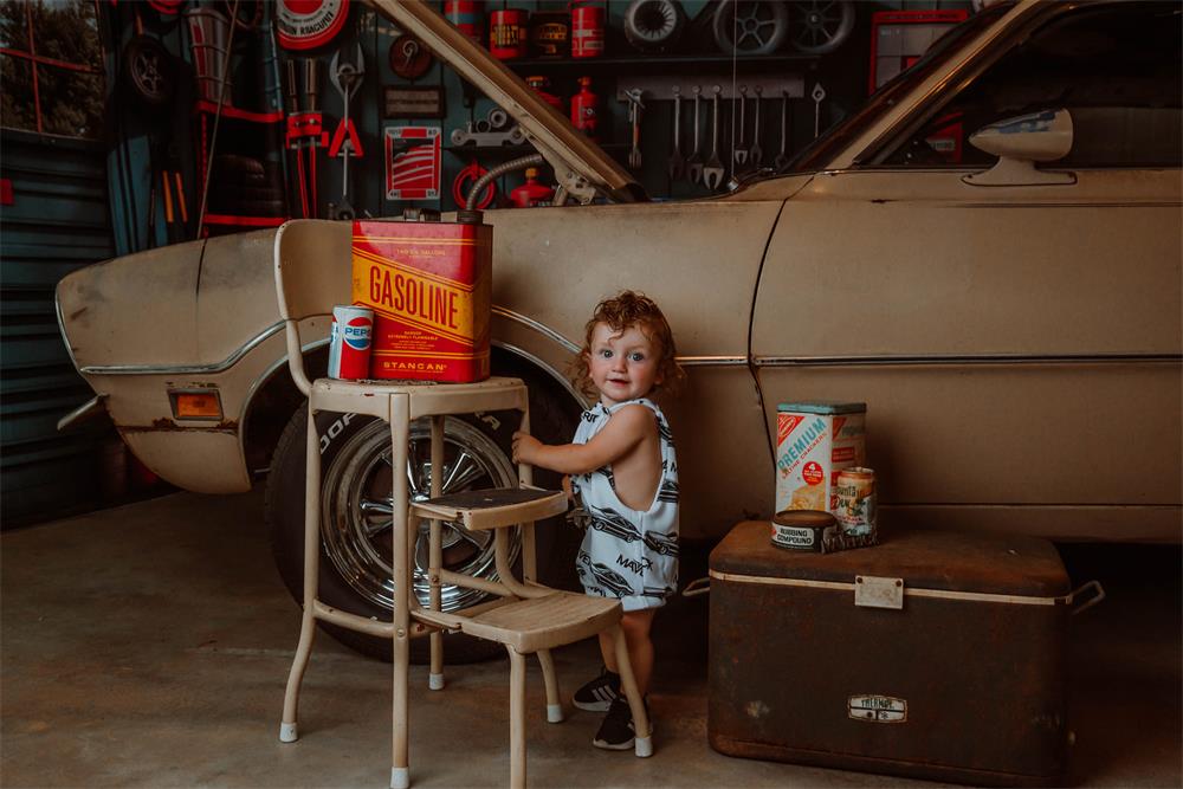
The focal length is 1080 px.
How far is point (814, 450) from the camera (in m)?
2.21
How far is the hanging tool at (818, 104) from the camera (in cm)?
510.2
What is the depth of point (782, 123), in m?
5.09
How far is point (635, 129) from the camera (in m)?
5.16
